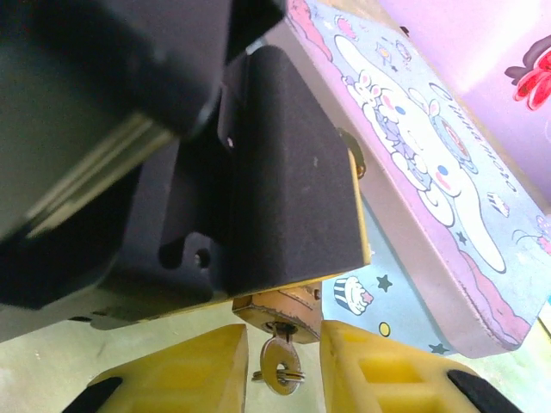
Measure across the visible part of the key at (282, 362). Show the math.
Physical span ≈ 1.4 cm
Edges: (274, 391), (291, 337)
Span in pixels = √((291 − 274)² + (391 − 337)²) = 57 px
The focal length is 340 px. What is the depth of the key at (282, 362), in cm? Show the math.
Distance = focal length × physical span ÷ span in pixels = 340 × 1.4 ÷ 57 = 8.4 cm
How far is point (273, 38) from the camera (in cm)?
15.0
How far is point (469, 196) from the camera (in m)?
0.154
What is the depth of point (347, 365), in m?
0.067
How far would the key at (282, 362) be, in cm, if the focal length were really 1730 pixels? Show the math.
Distance = focal length × physical span ÷ span in pixels = 1730 × 1.4 ÷ 57 = 42.5 cm
